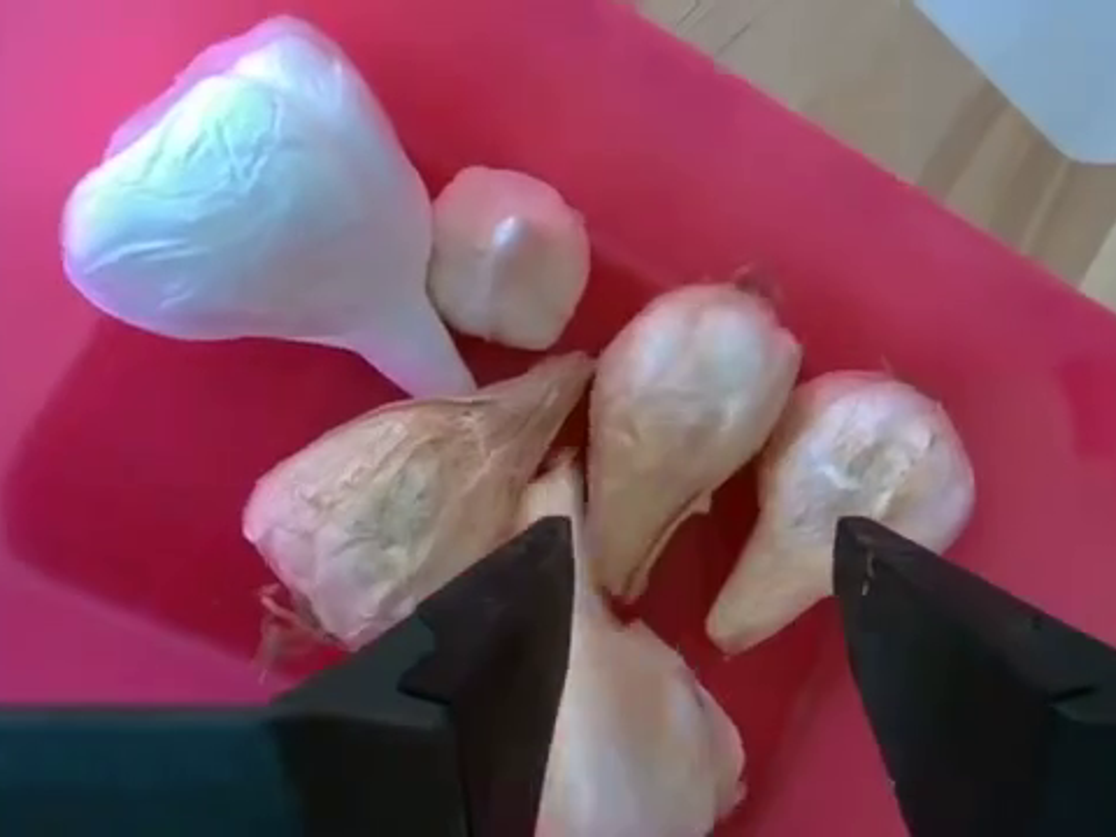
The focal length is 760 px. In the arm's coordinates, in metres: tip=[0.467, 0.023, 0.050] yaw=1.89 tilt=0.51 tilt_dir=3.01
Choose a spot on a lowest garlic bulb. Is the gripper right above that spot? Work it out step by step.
Lowest garlic bulb: pixel (596, 700)
Where the gripper would land: (651, 544)
Gap right in the picture ≈ -0.013 m
Gap up in the picture ≈ -0.024 m
Picture right, in the arm's axes = (cos(yaw), sin(yaw)) = (cos(1.89), sin(1.89)) = (-0.314, 0.949)
Picture up, in the arm's axes = (-sin(yaw), cos(yaw)) = (-0.949, -0.314)
Move = gap right × picture right + gap up × picture up = -0.013 × (-0.314, 0.949) + (-0.024) × (-0.949, -0.314) = (0.027, -0.005) m
New position = tip + move = (0.467, 0.023) + (0.027, -0.005) = (0.494, 0.018) m
Distance to move = √(0.027² + (-0.005)²) = 0.027 m
Lined up (within 0.02 m)? 0.027 ≥ 0.02, so no
